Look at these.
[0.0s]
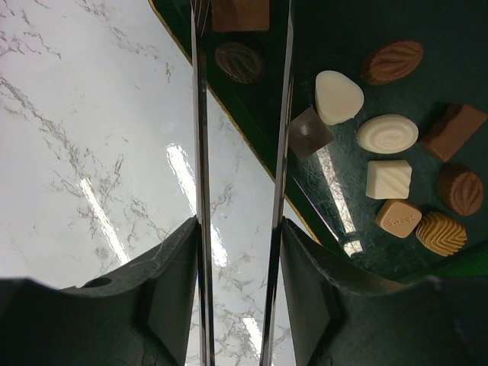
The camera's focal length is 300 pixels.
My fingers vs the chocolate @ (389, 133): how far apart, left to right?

right 99 millimeters

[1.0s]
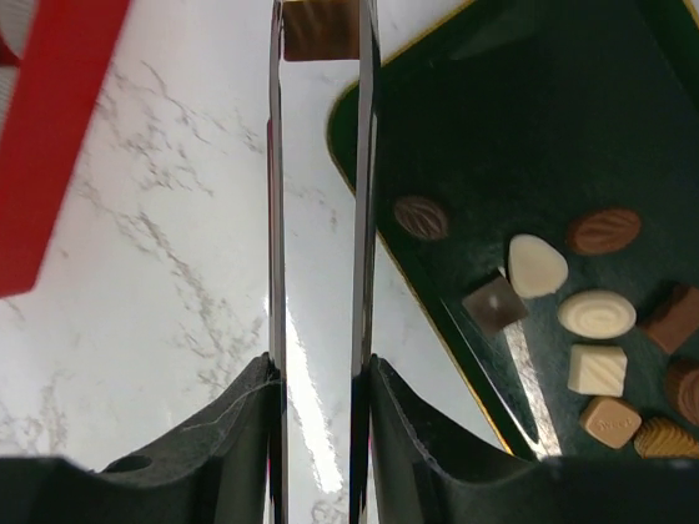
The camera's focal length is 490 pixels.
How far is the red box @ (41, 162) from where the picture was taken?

313 millimeters

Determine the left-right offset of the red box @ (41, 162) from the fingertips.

left 181 millimeters

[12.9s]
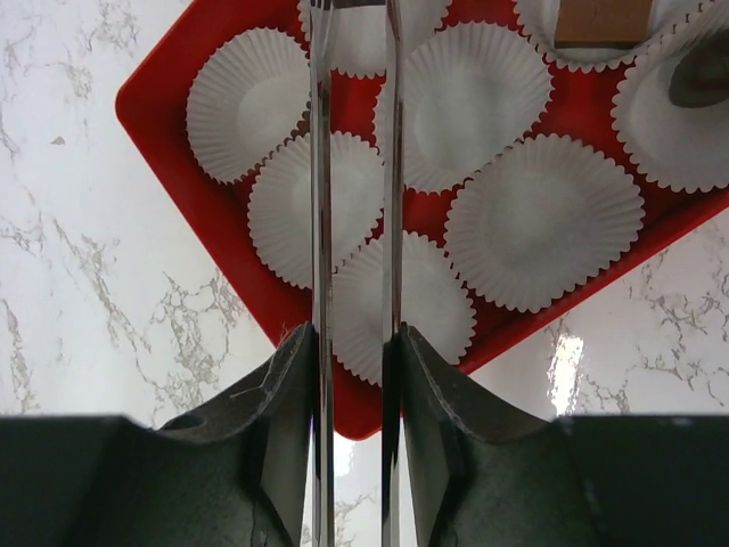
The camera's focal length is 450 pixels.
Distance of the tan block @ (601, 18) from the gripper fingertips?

168 millimeters

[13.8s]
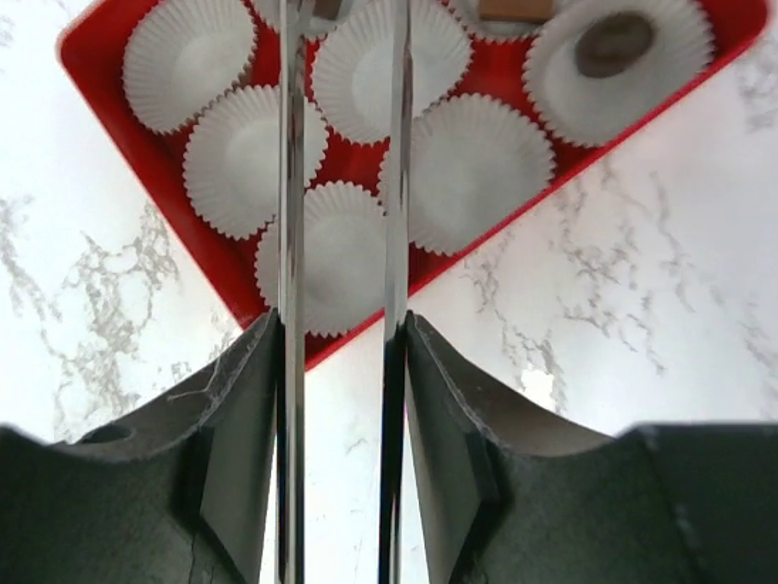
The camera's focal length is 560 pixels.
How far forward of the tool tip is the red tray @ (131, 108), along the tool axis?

168 millimeters

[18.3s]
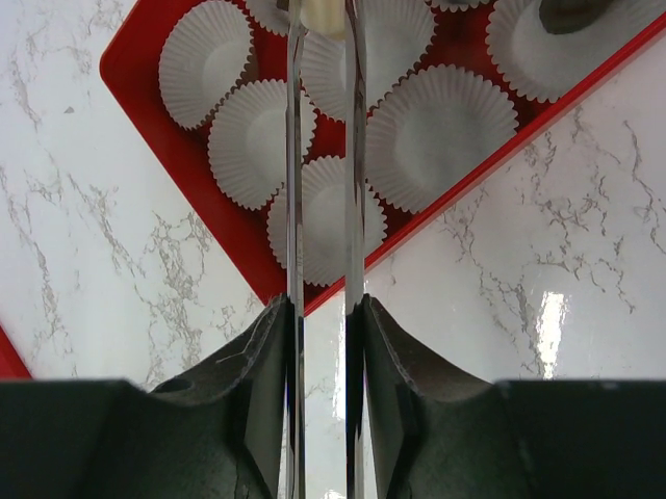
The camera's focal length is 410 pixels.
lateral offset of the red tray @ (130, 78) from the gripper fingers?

left 124 millimeters

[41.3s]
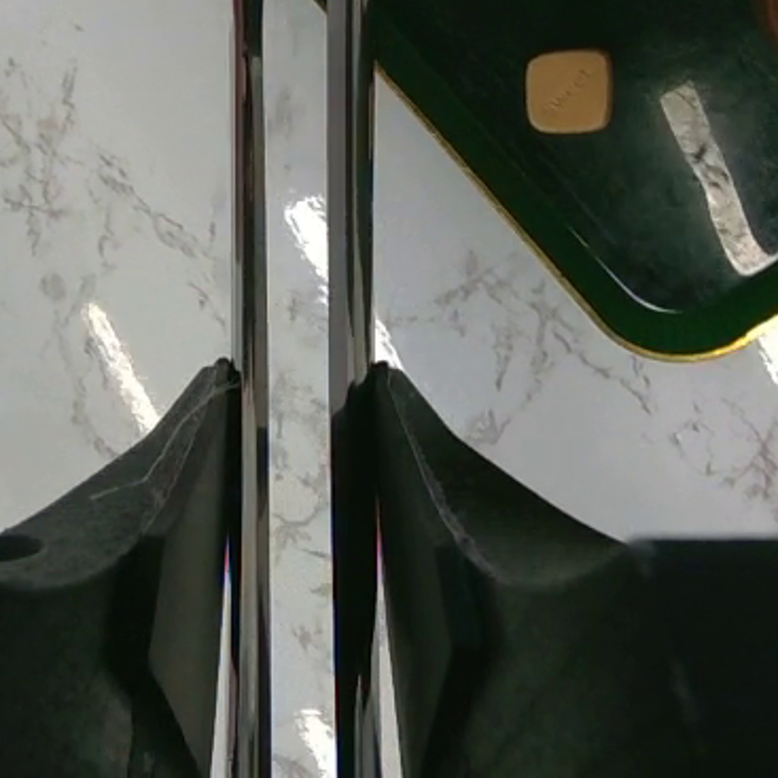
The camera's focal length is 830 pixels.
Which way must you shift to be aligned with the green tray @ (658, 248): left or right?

right

